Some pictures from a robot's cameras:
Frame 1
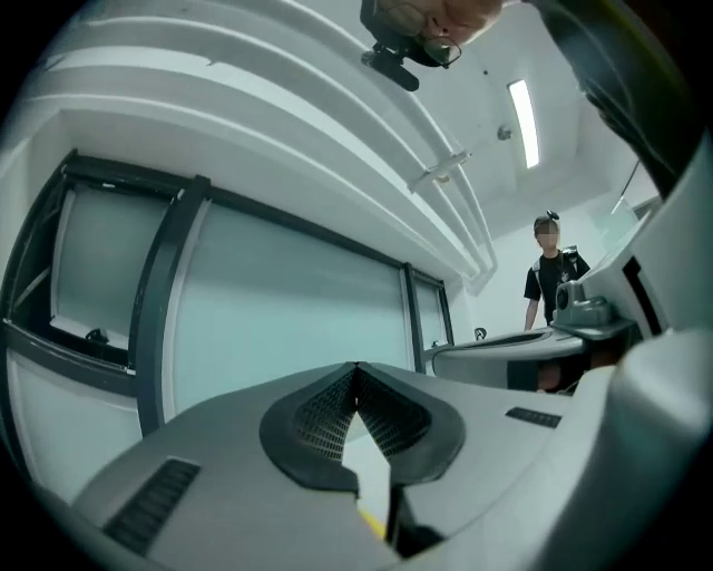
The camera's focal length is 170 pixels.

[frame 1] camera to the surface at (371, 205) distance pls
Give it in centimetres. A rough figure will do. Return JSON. {"result_cm": 92}
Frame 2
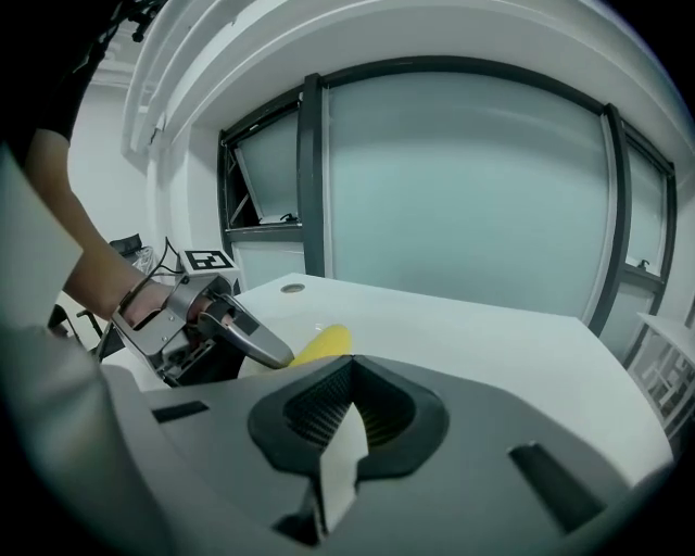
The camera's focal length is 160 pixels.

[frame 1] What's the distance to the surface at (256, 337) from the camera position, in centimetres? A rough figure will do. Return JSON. {"result_cm": 65}
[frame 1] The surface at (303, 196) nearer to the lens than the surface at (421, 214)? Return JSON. {"result": true}
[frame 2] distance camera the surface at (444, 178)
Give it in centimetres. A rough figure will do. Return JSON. {"result_cm": 56}
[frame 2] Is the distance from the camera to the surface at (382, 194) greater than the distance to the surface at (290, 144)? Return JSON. {"result": false}
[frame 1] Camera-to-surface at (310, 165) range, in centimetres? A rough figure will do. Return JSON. {"result_cm": 66}
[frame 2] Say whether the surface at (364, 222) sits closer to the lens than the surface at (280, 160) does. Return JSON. {"result": true}
